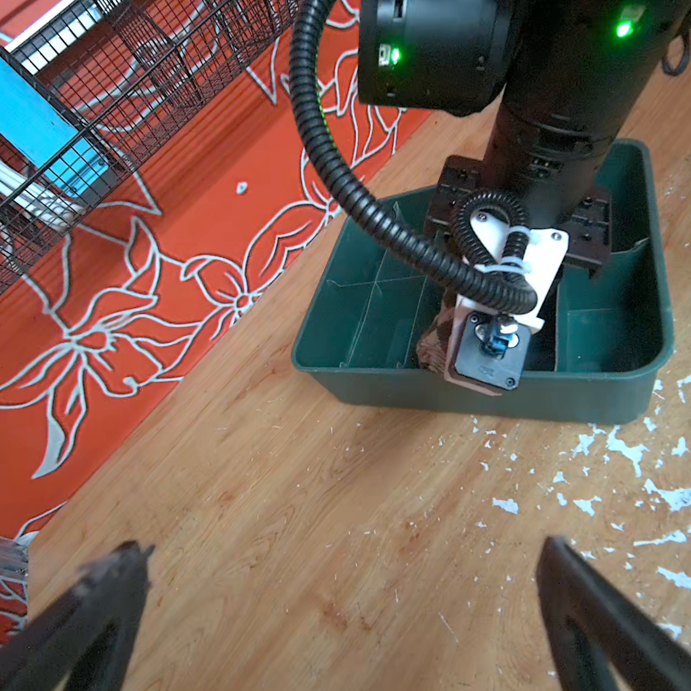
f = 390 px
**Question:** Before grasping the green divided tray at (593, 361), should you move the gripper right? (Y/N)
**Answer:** Y

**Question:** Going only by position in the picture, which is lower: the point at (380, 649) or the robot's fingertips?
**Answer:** the point at (380, 649)

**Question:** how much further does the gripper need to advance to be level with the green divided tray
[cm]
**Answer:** 23.0 centimetres

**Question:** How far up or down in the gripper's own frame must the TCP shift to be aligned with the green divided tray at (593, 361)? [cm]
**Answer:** 8.3 centimetres down

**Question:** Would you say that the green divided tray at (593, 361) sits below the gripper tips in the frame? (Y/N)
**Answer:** N

